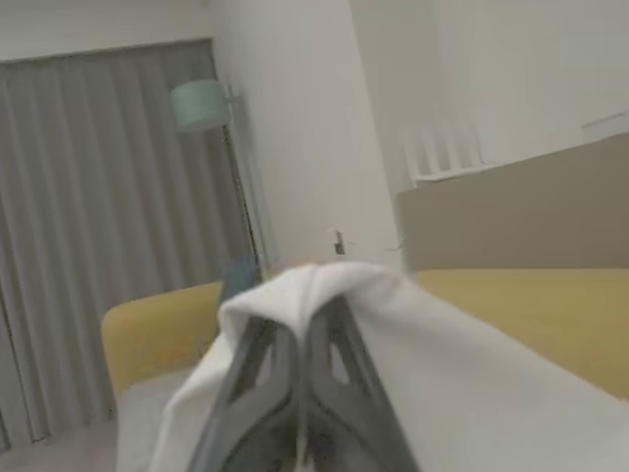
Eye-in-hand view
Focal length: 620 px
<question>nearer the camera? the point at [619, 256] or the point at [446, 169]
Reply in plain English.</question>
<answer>The point at [619, 256] is closer to the camera.</answer>
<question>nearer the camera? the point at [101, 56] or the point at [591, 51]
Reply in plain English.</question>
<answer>The point at [591, 51] is closer to the camera.</answer>
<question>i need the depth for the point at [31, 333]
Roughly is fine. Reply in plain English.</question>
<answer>Roughly 337 cm.</answer>
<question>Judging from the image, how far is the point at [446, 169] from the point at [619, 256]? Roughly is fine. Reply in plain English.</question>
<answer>83 cm or so.</answer>
